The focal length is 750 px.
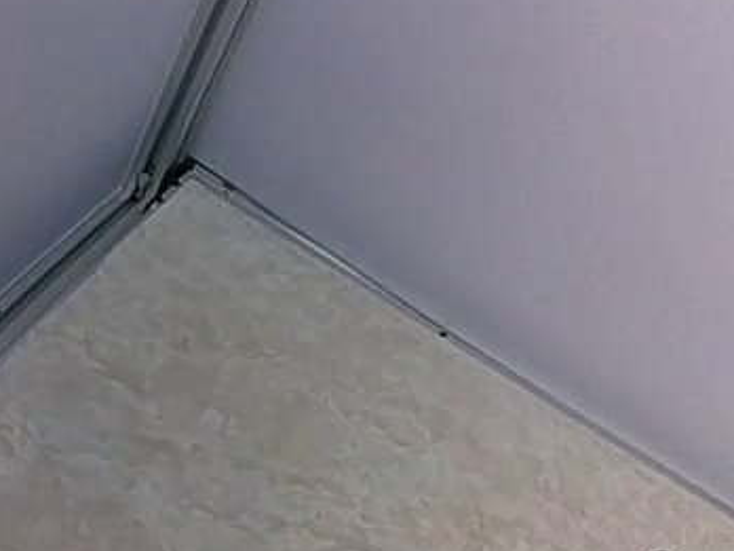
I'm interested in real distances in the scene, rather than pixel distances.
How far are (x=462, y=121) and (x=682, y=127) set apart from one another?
16.2 cm

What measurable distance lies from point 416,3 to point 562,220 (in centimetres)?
19.6

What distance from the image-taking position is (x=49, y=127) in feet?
1.285

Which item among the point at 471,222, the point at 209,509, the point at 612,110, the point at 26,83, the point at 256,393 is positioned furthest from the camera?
the point at 471,222

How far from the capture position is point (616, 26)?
18.70 inches

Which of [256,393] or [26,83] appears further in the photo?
[256,393]

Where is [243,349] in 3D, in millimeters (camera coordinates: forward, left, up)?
(479, 80, -48)

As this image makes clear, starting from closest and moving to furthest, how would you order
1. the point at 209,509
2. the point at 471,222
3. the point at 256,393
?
the point at 209,509, the point at 256,393, the point at 471,222

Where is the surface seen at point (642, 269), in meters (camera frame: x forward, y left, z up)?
(0.564, -0.218, 0.004)

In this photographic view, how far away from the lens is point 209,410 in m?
0.431

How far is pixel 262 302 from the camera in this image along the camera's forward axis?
1.704 feet

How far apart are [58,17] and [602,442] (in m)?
0.519

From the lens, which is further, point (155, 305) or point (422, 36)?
point (422, 36)

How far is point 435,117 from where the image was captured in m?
0.543

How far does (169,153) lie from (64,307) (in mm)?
185

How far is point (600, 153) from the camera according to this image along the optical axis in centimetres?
52.5

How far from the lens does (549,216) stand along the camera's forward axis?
56.1cm

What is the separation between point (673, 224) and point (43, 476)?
18.23 inches

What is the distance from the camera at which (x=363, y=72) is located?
1.768ft

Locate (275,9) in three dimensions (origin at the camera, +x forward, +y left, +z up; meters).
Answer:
(0.529, 0.066, 0.198)

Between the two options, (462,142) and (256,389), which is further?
(462,142)

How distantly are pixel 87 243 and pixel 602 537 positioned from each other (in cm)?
42.9

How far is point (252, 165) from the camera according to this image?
60.3 cm
